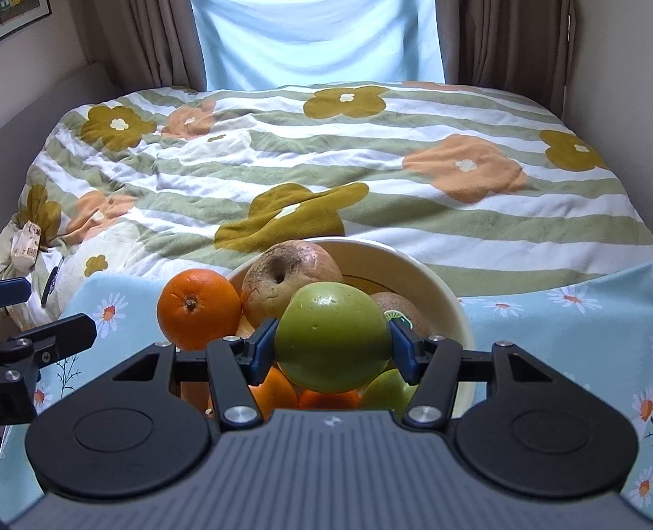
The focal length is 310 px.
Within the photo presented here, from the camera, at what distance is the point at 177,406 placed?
5.7 centimetres

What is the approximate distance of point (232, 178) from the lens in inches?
29.14

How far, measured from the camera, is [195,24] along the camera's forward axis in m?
1.075

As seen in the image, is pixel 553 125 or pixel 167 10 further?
pixel 167 10

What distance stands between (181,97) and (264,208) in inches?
37.74

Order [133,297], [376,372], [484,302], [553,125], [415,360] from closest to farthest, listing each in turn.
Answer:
[415,360] < [376,372] < [484,302] < [133,297] < [553,125]

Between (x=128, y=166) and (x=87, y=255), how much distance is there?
0.405 metres

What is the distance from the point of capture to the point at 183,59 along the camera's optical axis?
3.792 feet

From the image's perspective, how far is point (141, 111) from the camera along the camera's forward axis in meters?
1.030

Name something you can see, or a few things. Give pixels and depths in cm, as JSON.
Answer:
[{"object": "bowl", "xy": [445, 294], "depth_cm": 20.7}, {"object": "green apple", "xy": [332, 337], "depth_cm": 11.5}]

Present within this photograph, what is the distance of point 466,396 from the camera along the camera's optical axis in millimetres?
151

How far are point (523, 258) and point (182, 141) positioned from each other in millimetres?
1036

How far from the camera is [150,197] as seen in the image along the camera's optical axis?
2.504 ft

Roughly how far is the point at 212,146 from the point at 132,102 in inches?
25.01

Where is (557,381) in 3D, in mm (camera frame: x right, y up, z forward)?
(59, -31, 60)

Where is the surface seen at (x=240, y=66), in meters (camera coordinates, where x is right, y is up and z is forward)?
(-0.425, 0.959, 1.261)

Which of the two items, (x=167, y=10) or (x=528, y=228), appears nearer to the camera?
(x=528, y=228)

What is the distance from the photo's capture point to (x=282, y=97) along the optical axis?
0.959 meters
